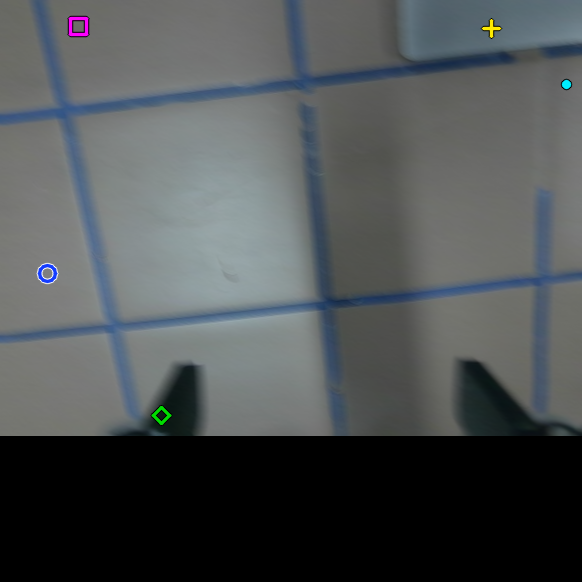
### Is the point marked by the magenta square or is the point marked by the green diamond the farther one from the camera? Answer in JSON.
{"value": "point marked by the magenta square"}

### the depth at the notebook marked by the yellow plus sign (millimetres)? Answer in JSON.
{"value_mm": 400}

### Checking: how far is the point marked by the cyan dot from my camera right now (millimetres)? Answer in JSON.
{"value_mm": 418}

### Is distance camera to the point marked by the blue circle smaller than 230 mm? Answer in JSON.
{"value": false}

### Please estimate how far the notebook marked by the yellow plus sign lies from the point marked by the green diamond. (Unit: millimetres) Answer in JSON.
{"value_mm": 433}

